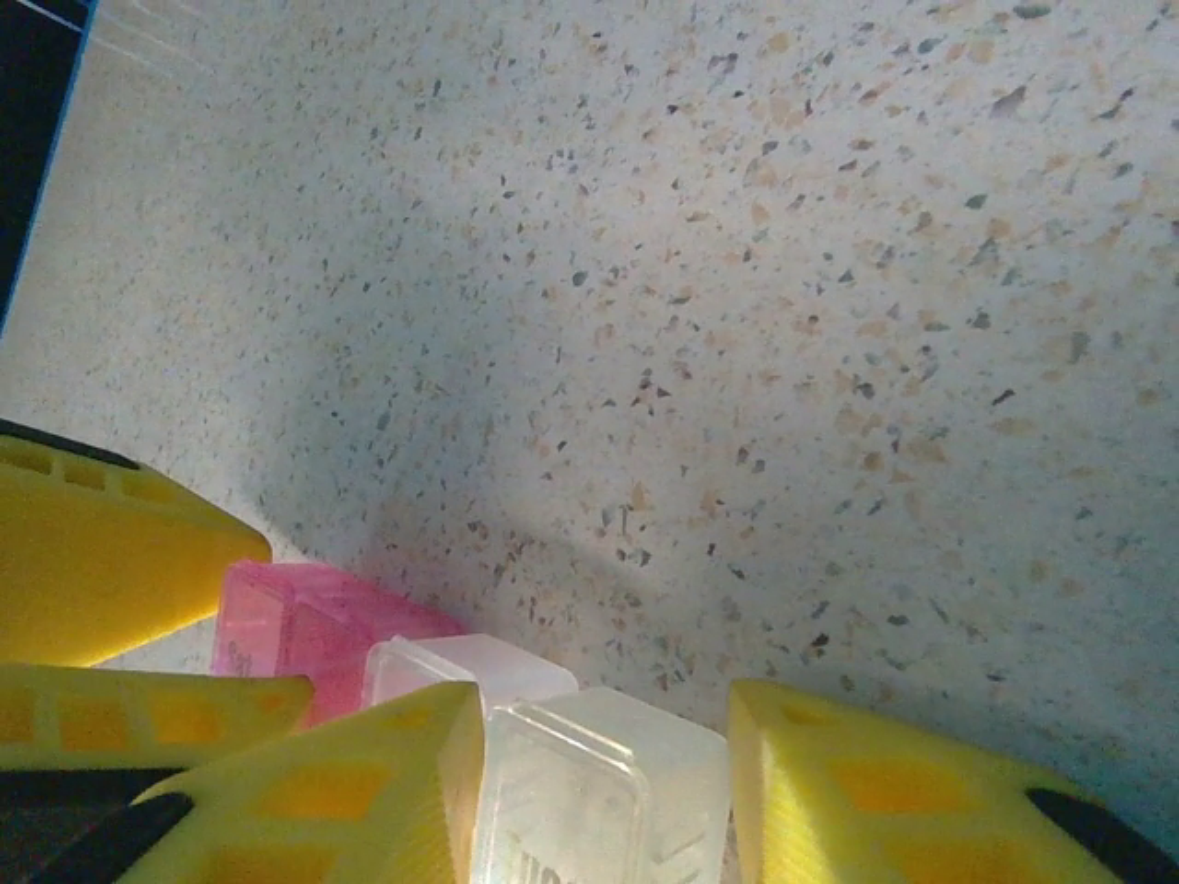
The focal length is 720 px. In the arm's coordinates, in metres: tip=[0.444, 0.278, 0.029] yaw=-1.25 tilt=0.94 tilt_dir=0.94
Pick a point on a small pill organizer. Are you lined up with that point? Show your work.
Small pill organizer: pixel (509, 673)
Going straight down, the gripper lands at: (621, 714)
Error right in the picture ≈ -0.025 m
Error up in the picture ≈ 0.005 m
Picture right, in the arm's axes = (cos(yaw), sin(yaw)) = (cos(-1.25), sin(-1.25)) = (0.315, -0.949)
Picture up, in the arm's axes = (-sin(yaw), cos(yaw)) = (0.949, 0.315)
Move = error right · picture right + error up · picture up = -0.025 · (0.315, -0.949) + 0.005 · (0.949, 0.315) = (-0.003, 0.025) m
New position = tip + move = (0.444, 0.278) + (-0.003, 0.025) = (0.441, 0.303) m
Length of the move = √((-0.003)² + 0.025²) = 0.025 m
Lined up (within 0.02 m)? 0.025 ≥ 0.02, so no
